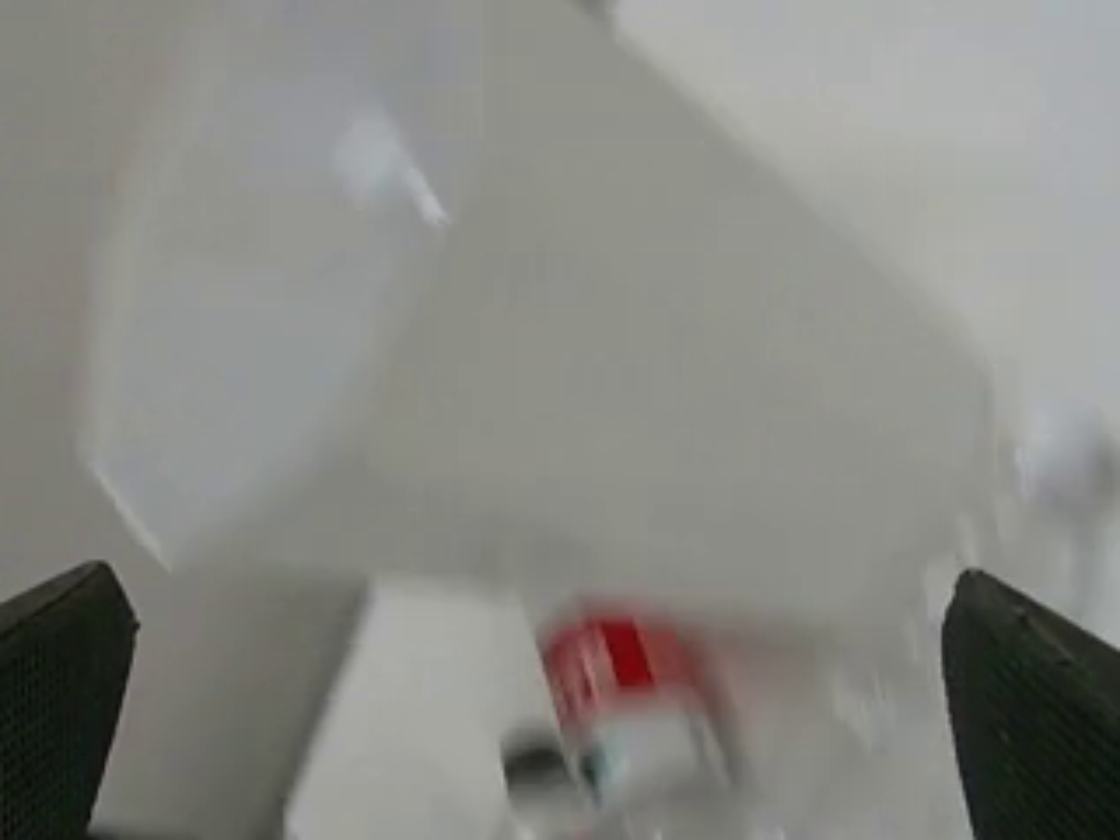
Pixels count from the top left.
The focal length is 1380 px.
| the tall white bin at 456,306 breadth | 19.1 cm |
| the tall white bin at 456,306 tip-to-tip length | 28.7 cm |
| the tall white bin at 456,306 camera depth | 36.1 cm |
